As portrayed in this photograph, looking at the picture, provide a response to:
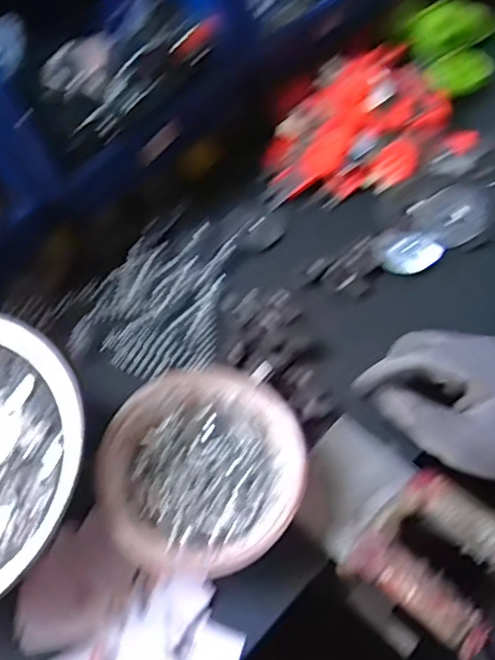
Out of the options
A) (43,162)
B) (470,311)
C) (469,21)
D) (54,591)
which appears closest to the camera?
(54,591)

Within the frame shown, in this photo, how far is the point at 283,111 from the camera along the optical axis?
54.2 centimetres

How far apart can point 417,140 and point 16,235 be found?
1.115 feet

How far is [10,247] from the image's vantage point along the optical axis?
1.453ft

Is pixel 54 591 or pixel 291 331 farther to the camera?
pixel 291 331

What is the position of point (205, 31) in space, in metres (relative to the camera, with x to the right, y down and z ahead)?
(-0.033, -0.225, 0.460)

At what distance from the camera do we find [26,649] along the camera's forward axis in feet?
1.099

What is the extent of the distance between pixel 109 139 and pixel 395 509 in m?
0.333

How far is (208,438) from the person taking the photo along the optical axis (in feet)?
1.263

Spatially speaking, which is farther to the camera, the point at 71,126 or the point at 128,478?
the point at 71,126

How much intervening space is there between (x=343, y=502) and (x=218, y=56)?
0.351 metres

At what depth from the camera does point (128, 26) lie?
46.9 centimetres

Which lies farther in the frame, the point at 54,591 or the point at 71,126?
the point at 71,126

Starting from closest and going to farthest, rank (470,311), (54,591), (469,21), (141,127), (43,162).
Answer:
(54,591) → (43,162) → (141,127) → (470,311) → (469,21)

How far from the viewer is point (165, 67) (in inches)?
17.94

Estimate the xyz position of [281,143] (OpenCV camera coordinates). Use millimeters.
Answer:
(29, -162, 530)

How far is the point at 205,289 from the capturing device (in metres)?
0.457

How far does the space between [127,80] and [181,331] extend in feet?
0.614

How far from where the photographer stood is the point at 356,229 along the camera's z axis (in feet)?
1.606

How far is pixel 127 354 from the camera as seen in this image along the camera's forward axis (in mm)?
432

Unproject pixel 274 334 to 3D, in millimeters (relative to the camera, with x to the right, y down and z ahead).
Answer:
(19, 4, 437)

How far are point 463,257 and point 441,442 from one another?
19.6 centimetres

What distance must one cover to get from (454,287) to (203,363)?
22.6 centimetres
